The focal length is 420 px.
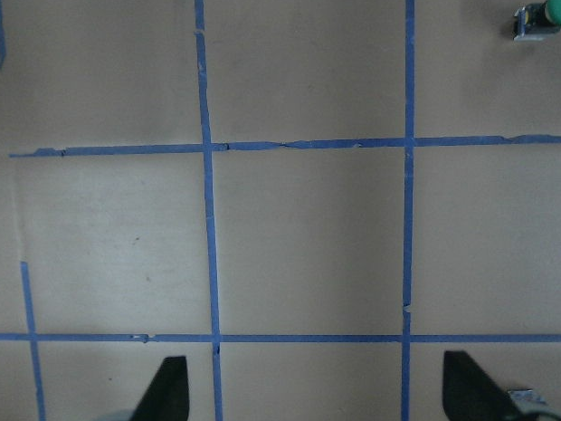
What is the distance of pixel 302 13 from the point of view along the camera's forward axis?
1.561 ft

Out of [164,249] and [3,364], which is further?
[3,364]

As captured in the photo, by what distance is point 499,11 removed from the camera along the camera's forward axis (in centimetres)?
46.1

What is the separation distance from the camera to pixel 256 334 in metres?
0.534

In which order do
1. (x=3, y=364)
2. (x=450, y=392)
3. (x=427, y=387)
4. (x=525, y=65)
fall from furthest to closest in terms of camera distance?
1. (x=3, y=364)
2. (x=427, y=387)
3. (x=525, y=65)
4. (x=450, y=392)

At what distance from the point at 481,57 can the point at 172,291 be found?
45.8cm

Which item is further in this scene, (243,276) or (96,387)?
(96,387)

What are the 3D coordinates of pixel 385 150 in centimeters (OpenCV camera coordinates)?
(12.3, -7.0, 49.1)

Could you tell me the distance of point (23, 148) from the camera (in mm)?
520

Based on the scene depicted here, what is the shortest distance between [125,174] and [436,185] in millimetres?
374

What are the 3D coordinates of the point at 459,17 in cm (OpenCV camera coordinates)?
(19.8, -21.4, 46.5)

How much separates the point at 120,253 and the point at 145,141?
0.144 meters

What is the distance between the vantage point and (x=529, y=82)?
470 millimetres

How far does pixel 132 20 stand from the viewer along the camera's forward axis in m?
0.489

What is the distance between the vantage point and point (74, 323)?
549mm

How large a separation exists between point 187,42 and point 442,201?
350 millimetres

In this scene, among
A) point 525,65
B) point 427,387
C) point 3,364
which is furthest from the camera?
point 3,364

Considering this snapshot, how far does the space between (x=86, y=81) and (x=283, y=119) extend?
0.241 metres

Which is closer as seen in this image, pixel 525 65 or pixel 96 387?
pixel 525 65

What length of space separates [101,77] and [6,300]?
0.317m

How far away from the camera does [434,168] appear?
49.0 centimetres

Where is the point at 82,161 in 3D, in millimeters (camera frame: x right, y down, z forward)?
(-243, -60, 518)

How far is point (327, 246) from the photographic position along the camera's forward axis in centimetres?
51.2
